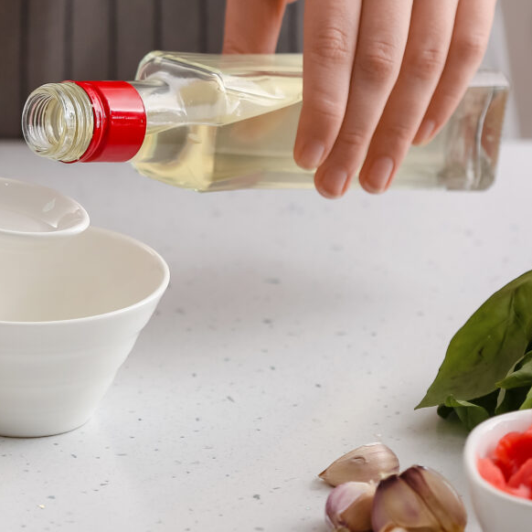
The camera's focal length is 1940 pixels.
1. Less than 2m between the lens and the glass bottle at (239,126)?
Yes.
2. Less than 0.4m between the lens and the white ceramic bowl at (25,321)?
No.
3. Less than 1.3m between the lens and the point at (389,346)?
Yes.
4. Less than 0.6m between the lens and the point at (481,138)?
No.
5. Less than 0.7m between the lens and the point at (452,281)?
No.
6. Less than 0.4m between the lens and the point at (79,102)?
No.
